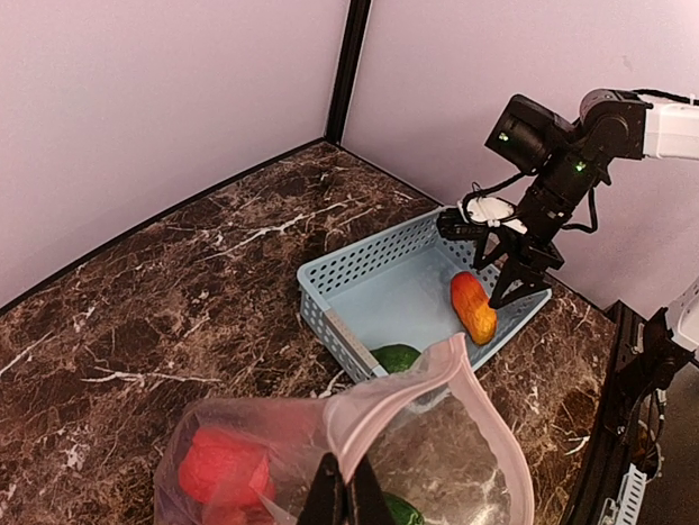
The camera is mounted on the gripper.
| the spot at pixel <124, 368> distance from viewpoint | 38.1cm. |
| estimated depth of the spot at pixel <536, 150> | 35.5cm. |
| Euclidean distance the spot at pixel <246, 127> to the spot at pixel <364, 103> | 28.6cm. |
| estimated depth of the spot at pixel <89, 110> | 38.9cm. |
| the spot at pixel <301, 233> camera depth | 59.7cm. |
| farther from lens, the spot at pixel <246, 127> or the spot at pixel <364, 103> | The spot at pixel <364, 103>. |
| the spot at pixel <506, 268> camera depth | 40.3cm. |
